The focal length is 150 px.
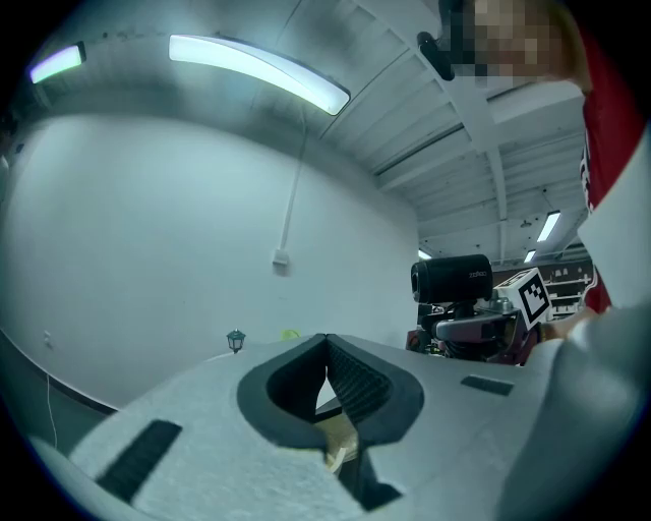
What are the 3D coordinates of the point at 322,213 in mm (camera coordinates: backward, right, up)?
(-1231, -24, 381)

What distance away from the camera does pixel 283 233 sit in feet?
3.374

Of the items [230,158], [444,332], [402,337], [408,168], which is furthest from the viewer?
[402,337]

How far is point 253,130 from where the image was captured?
967 mm

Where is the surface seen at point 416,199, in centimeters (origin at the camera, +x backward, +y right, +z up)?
(-211.8, 142.4, 93.6)

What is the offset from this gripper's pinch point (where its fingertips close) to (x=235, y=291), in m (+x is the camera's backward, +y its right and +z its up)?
(-0.713, -0.544, -0.138)

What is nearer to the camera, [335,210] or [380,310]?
[335,210]

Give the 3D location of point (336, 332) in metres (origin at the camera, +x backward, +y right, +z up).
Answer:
(-1.160, 0.083, -0.586)

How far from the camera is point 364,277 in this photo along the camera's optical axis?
4.585ft

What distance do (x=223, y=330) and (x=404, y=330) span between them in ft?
6.229

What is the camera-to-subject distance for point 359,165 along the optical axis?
1601mm

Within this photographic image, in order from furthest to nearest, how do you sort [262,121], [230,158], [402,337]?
[402,337], [262,121], [230,158]

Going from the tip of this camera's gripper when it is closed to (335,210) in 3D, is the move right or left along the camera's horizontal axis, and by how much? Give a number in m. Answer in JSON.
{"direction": "right", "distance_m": 0.073}

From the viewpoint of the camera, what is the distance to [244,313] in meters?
0.832

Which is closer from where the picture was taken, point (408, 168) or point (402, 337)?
point (408, 168)

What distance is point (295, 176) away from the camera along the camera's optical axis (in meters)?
1.131

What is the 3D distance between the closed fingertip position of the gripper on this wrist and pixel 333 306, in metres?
1.114

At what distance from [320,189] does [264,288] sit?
3.010 ft

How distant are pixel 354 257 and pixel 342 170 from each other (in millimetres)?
902

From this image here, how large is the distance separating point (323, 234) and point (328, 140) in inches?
41.53

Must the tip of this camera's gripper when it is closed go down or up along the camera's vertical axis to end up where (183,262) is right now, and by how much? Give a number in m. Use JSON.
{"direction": "up", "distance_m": 0.038}

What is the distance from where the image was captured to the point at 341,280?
4.090 ft

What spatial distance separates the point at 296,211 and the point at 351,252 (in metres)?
0.590

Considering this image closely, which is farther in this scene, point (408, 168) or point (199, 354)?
point (408, 168)

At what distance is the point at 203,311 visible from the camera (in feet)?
2.321

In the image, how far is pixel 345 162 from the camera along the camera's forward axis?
4.841ft

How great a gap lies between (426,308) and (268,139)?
14.595ft
